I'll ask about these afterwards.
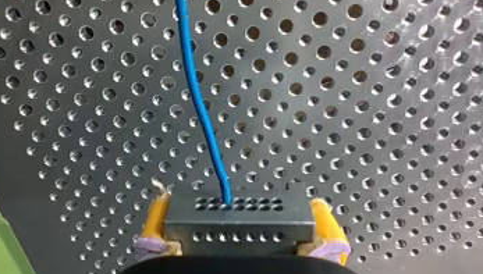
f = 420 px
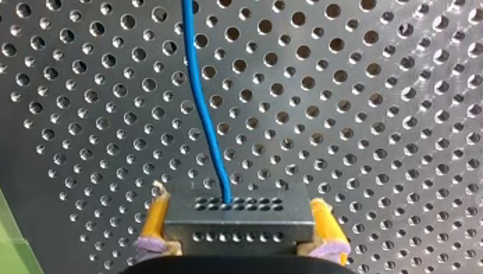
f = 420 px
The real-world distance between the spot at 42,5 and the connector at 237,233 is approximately 200 mm.
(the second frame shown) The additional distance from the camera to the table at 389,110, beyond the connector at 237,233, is 146 mm.
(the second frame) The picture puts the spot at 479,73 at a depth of 262 mm.
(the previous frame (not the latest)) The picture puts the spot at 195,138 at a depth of 288 mm.
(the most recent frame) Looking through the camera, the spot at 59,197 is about 312 mm away.
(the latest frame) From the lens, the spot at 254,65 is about 264 mm away.
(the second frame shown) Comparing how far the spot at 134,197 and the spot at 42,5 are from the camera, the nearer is the spot at 42,5.
